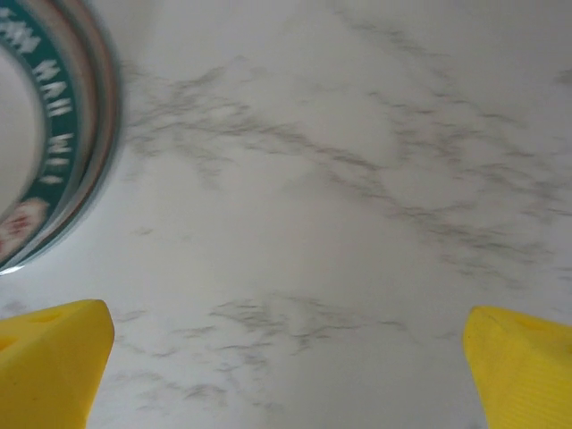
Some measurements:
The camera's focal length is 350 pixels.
<question>Pushing the matching plate at (60,98) from its right side in the image, would it travel toward the middle or the edge of the photo?
[A] the middle [B] the edge</question>
<answer>[B]</answer>
<question>In standard image coordinates, is the x value of the round plate at (24,39) less than half the image width?
[A] yes [B] no</question>
<answer>[A]</answer>
<question>Which side should I shove the matching plate at (60,98) from, left or right, so it slides out of the frame across the closer side edge?
[A] left [B] right</question>
<answer>[B]</answer>
<question>Scanning the photo from its right edge to its left, does the centre come after or before the round plate at (24,39)?
[A] after [B] before</question>
<answer>[B]</answer>
